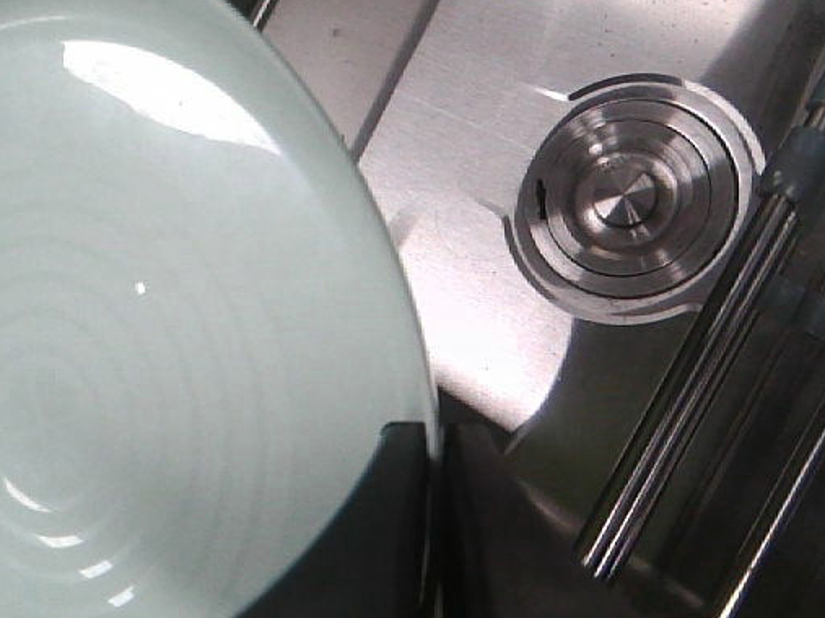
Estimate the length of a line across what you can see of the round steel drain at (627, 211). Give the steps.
Real size ≈ 13.2 cm
Endpoints: (575, 314), (693, 84)
Apparent size = √((693 - 575)² + (314 - 84)²) = 259 px
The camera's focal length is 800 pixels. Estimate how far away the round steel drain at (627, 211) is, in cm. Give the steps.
Distance = focal length × real size / apparent size = 800 × 13.2 / 259 = 40.8 cm
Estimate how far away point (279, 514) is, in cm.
14.4
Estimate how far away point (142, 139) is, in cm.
14.8
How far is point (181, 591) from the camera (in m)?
0.150
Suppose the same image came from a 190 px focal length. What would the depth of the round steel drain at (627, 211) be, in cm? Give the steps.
Distance = focal length × real size / apparent size = 190 × 13.2 / 259 = 9.7 cm
